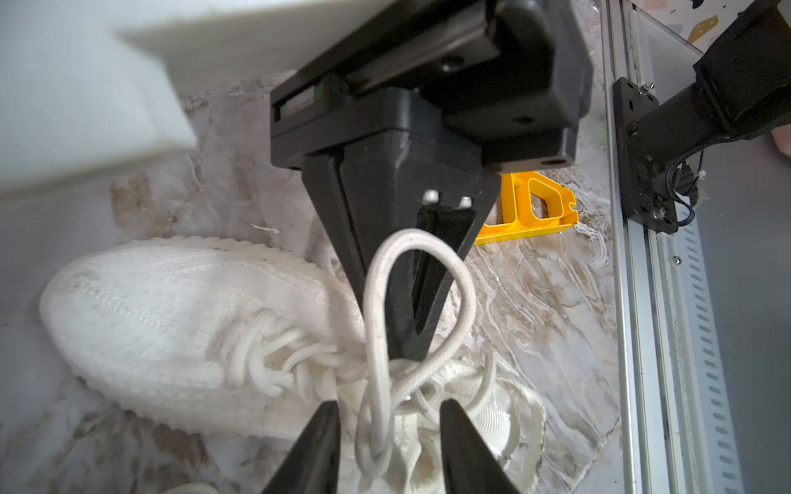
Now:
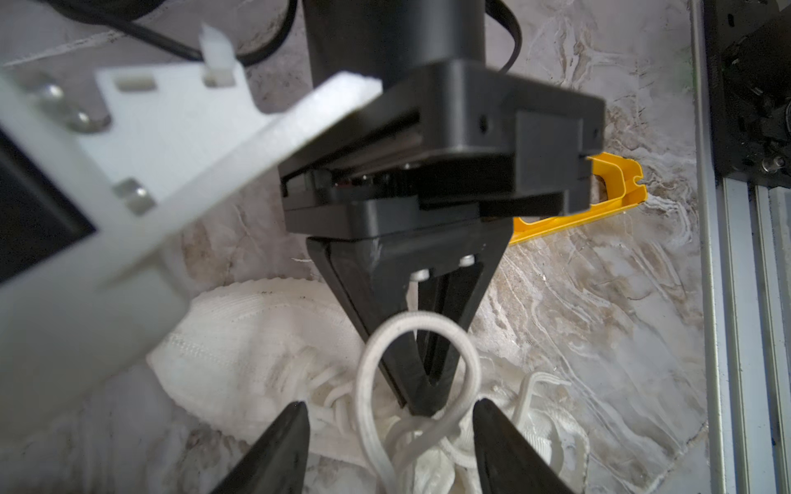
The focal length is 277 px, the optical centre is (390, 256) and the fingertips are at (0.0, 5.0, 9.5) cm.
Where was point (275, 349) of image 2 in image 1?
[223, 311]
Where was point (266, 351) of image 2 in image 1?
[211, 313]
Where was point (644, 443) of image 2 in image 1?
[574, 435]
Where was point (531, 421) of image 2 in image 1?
[493, 395]
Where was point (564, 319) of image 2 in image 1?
[513, 318]
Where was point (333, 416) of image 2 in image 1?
[293, 381]
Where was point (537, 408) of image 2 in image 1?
[502, 378]
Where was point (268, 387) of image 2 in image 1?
[209, 354]
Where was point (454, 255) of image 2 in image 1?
[459, 189]
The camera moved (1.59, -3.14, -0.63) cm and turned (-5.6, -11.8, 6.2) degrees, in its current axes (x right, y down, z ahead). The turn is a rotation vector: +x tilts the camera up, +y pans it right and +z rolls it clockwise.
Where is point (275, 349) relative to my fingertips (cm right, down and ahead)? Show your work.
Same point in image 1: (223, 311)
Lens distortion: small
Without the rotation = (223, 311) rotated by (5.6, 11.8, -6.2) degrees = (300, 292)
Parallax in y = 292 - 349 = -57 px
Pixels from centre = 292 - 256 = 36 px
Depth = (focal length * move down - pixels from centre * move ahead) / parallax = (277 * (-3.14) - 36 * (-0.63)) / (-57) = (-869.78 - (-22.68)) / (-57) = -847.1 / (-57) = 14.9 cm
Right of the camera: about -6.2 cm
Down from the camera: about 4.6 cm
Offset = (right, down, depth) - fingertips = (-6.2, 4.6, 14.9) - (0.0, 5.0, 9.5) = (-6.2, -0.4, 5.4) cm
If I closed now, would that point be between the fingertips? no
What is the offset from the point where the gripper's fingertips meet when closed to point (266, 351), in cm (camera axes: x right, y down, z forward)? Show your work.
Same point in image 1: (211, 313)
Lens distortion: small
Without the rotation = (211, 313) rotated by (5.6, 11.8, -6.2) degrees = (290, 295)
Parallax in y = 295 - 351 = -56 px
Pixels from centre = 295 - 256 = 39 px
Depth = (focal length * move down - pixels from centre * move ahead) / parallax = (277 * (-3.14) - 39 * (-0.63)) / (-56) = (-869.78 - (-24.57)) / (-56) = -845.21 / (-56) = 15.1 cm
Right of the camera: about -6.7 cm
Down from the camera: about 4.8 cm
Offset = (right, down, depth) - fingertips = (-6.7, 4.8, 15.1) - (0.0, 5.0, 9.5) = (-6.7, -0.2, 5.6) cm
If I closed now, would that point be between the fingertips? no
